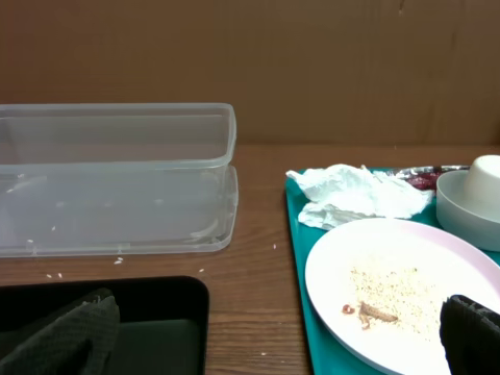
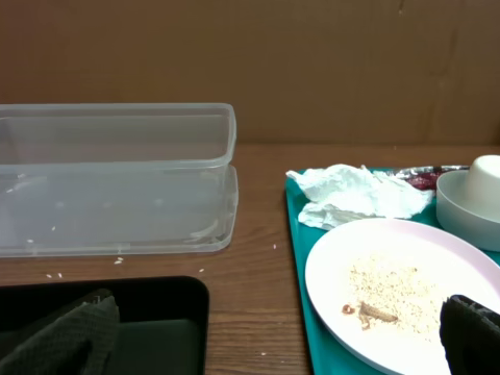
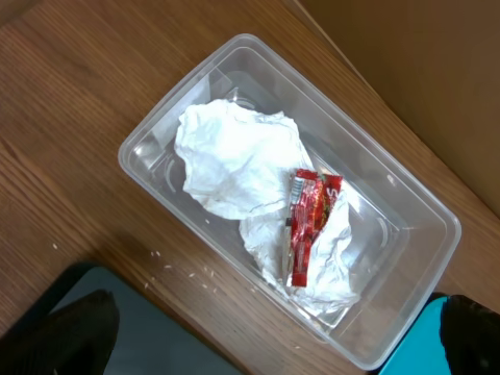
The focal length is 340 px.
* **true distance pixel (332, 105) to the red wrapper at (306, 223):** 13 cm
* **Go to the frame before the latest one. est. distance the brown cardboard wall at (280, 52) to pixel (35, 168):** 38 cm
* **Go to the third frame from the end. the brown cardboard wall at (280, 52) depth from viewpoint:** 54 cm
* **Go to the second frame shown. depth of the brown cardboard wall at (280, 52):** 54 cm
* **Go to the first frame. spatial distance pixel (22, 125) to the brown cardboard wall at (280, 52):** 38 cm
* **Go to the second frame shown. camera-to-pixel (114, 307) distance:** 10 cm
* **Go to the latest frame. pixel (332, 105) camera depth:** 35 cm
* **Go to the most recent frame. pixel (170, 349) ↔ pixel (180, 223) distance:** 14 cm
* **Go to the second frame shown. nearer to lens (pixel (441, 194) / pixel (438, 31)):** pixel (441, 194)
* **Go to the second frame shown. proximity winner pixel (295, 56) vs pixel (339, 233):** pixel (339, 233)
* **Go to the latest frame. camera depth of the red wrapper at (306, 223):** 38 cm
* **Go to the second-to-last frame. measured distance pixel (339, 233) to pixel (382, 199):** 9 cm
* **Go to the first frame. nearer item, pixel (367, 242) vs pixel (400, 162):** pixel (367, 242)
